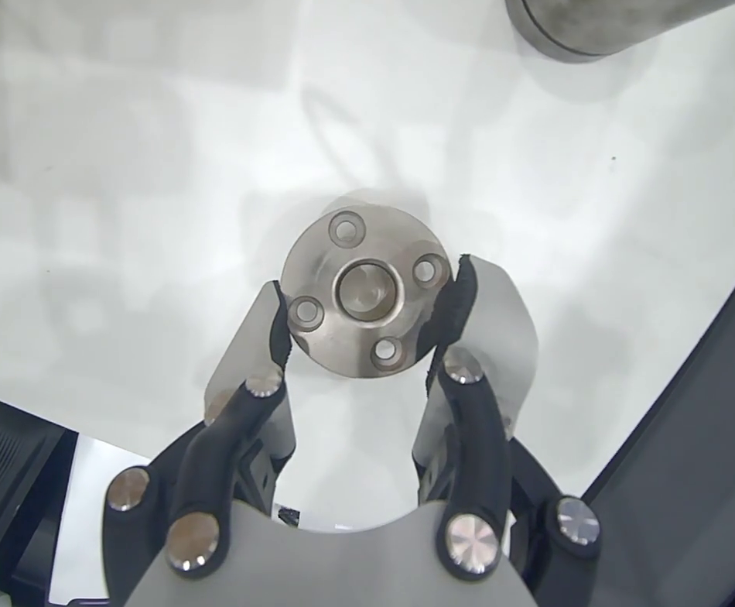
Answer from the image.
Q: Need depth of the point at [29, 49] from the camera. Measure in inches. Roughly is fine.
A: approximately 4 in
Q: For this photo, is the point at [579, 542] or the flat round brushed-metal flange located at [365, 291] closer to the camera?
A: the point at [579, 542]
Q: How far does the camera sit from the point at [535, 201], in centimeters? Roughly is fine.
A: approximately 13 cm
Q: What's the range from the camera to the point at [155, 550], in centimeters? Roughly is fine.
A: approximately 7 cm
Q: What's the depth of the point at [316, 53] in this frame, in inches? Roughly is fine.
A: approximately 5 in
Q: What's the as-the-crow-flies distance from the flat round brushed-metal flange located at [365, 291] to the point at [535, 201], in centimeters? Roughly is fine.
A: approximately 7 cm
